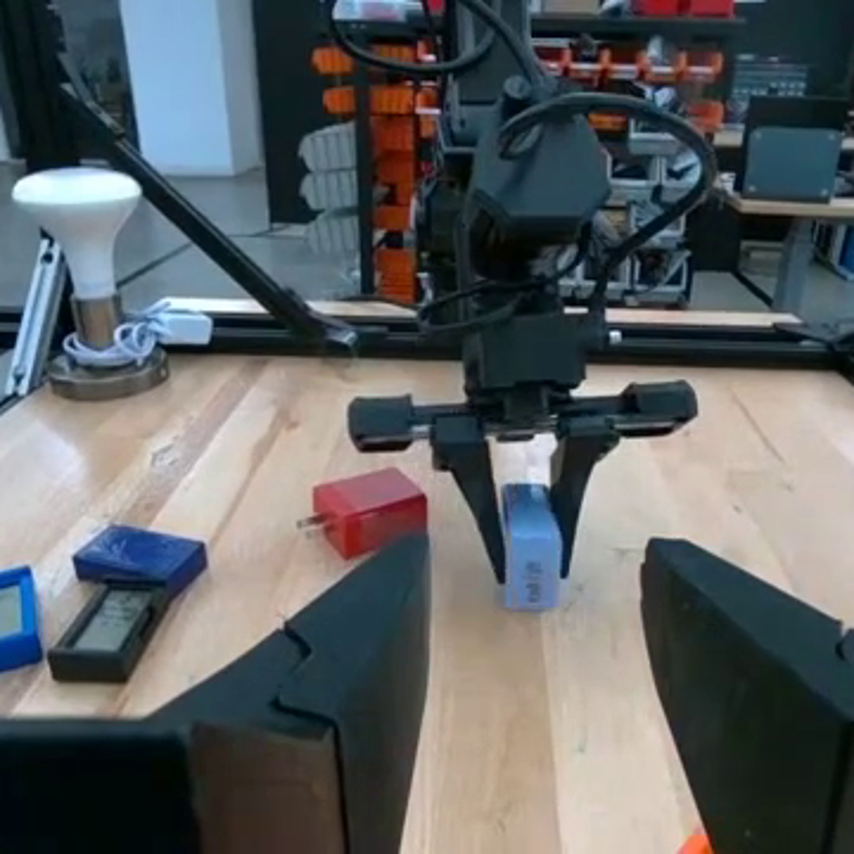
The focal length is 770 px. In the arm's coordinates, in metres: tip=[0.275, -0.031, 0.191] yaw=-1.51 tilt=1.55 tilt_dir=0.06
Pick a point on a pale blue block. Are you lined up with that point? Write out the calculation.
Pale blue block: at (530, 544)
Going straight down, the gripper lands: below the image
Offset right in the image ≈ 0.027 m
Offset up in the image ≈ 0.245 m
Image right, in the arm's axes = (cos(yaw), sin(yaw)) = (cos(-1.51), sin(-1.51)) = (0.061, -0.998)
Image up, in the arm's axes = (-sin(yaw), cos(yaw)) = (0.998, 0.061)
Move = offset right × image right + offset up × image up = 0.027 × (0.061, -0.998) + 0.245 × (0.998, 0.061) = (0.246, -0.012) m
New position = tip + move = (0.275, -0.031) + (0.246, -0.012) = (0.521, -0.043) m
Length of the move = √(0.246² + (-0.012)²) = 0.246 m
Lined up (within 0.02 m)? 0.246 ≥ 0.02, so no
